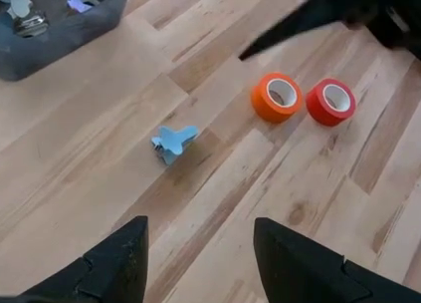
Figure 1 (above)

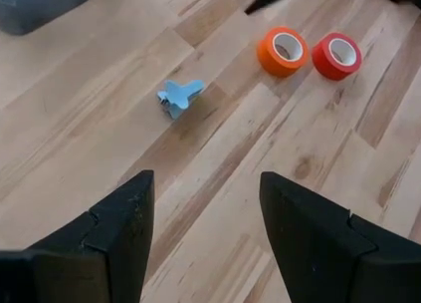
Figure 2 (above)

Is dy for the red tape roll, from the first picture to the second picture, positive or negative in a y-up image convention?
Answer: positive
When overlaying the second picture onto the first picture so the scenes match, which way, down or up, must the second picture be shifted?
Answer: down
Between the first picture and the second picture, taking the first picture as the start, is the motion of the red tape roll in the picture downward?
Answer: no
